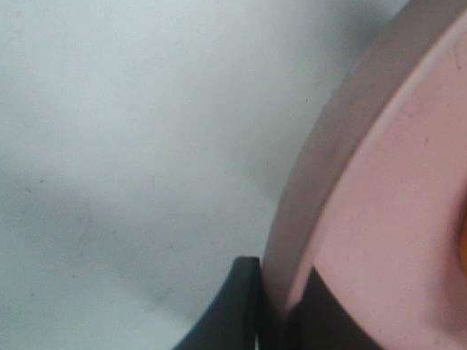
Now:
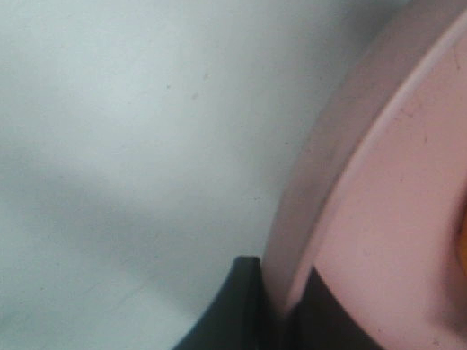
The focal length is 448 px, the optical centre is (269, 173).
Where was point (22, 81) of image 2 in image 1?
[222, 86]
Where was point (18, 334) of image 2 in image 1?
[185, 292]
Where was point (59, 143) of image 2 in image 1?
[237, 135]
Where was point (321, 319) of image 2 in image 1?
on the gripper
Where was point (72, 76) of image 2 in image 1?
[253, 82]
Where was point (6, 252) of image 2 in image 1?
[189, 222]
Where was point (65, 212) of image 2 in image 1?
[232, 191]
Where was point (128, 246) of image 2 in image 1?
[269, 221]
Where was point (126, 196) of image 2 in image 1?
[273, 180]
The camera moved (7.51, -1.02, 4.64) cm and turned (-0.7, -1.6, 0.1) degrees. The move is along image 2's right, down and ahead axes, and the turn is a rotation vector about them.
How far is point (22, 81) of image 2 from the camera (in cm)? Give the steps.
In image 1: (222, 86)
Lens distortion: small
Without the rotation = (222, 86) rotated by (0.7, 1.6, -0.1) degrees = (234, 81)
Parallax in x = 234 - 22 = 212 px
Pixels from centre = 234 - 269 = -35 px
Depth = (focal length * move right - pixels from centre * move ahead) / parallax = (448 * 7.51 - (-35) * 4.64) / 212 = (3364.48 - (-162.4)) / 212 = 3526.88 / 212 = 16.6 cm
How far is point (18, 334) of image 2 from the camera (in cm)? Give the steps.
In image 1: (185, 292)
Lens distortion: small
Without the rotation = (185, 292) rotated by (0.7, 1.6, -0.1) degrees = (198, 286)
Parallax in x = 198 - 18 = 180 px
Pixels from centre = 198 - 269 = -71 px
Depth = (focal length * move right - pixels from centre * move ahead) / parallax = (448 * 7.51 - (-71) * 4.64) / 180 = (3364.48 - (-329.44)) / 180 = 3693.92 / 180 = 20.5 cm
